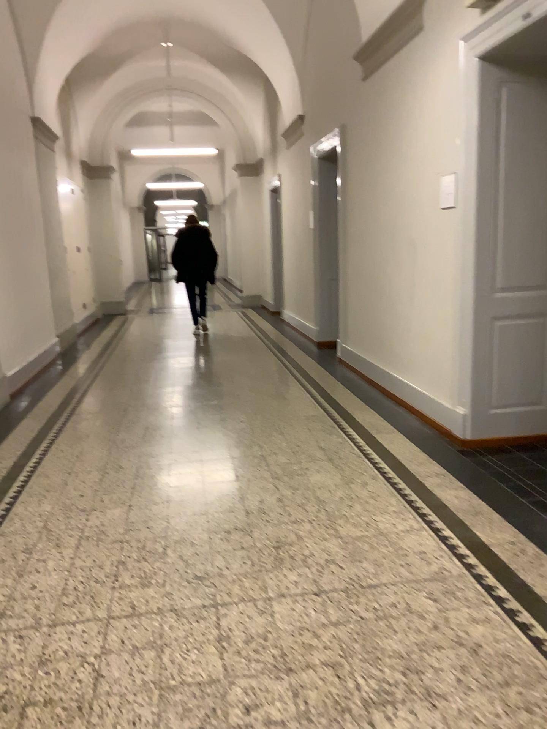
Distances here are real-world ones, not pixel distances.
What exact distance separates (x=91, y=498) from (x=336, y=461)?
4.76 feet

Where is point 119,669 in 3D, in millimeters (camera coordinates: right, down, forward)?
(-492, 1008, 1954)

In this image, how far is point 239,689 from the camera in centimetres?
185

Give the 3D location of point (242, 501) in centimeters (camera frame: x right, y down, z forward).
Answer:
(-16, 77, 320)

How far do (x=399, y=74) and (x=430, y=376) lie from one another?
7.50 feet

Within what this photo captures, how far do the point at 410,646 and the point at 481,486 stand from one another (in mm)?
1448

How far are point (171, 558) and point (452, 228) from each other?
260 cm

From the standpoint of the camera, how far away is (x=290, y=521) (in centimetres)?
296

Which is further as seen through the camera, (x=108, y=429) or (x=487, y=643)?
(x=108, y=429)

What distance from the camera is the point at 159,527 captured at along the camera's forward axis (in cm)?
294

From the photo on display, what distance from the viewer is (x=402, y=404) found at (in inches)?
190

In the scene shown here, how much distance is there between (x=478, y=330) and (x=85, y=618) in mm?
2743

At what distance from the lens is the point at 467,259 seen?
370cm

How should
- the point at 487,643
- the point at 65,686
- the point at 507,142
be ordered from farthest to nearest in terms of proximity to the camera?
the point at 507,142 > the point at 487,643 > the point at 65,686

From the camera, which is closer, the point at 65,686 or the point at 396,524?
the point at 65,686

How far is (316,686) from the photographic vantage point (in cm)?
185

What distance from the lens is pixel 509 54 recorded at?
3422 mm

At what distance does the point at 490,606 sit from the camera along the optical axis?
7.30 ft

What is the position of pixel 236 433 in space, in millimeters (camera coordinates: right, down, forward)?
(-256, 545, 4328)

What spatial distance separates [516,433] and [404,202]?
1.88m

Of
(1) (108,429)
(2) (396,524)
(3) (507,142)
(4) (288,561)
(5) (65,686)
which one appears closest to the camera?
(5) (65,686)

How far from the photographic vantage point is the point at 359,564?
8.36 feet

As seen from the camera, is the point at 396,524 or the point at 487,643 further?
the point at 396,524
